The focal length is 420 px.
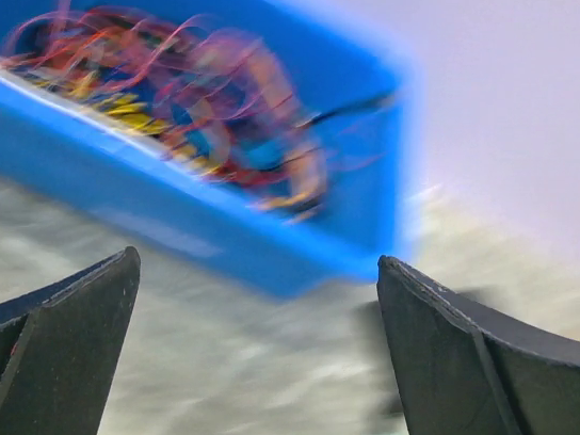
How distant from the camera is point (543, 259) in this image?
58.6cm

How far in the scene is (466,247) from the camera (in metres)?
0.528

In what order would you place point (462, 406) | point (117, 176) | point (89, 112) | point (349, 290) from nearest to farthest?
point (462, 406) < point (89, 112) < point (117, 176) < point (349, 290)

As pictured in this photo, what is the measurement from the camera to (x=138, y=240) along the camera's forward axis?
1.136 ft

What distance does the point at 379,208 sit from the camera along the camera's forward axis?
1.098 ft

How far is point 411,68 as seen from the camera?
1.522 ft

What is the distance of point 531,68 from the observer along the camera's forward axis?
1.447 ft

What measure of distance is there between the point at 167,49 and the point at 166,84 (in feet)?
0.168

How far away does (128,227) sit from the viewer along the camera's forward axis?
33.2 cm

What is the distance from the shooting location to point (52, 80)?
0.318 metres

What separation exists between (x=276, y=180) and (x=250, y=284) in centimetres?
9.8

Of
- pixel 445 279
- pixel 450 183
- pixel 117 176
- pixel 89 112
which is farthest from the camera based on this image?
pixel 450 183

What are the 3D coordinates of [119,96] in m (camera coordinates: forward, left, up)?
(0.333, 0.139, 0.099)

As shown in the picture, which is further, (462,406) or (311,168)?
(311,168)

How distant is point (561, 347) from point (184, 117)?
332 mm

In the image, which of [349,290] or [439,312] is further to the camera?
[349,290]

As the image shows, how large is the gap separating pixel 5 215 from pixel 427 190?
47.7cm

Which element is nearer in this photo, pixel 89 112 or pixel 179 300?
pixel 89 112

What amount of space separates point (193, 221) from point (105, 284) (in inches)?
6.93

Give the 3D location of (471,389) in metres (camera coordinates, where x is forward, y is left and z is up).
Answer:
(0.080, -0.035, -0.033)

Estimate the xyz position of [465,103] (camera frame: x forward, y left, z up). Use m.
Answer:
(0.482, -0.201, 0.130)

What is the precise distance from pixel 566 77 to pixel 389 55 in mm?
183

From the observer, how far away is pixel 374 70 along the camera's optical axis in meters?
0.459
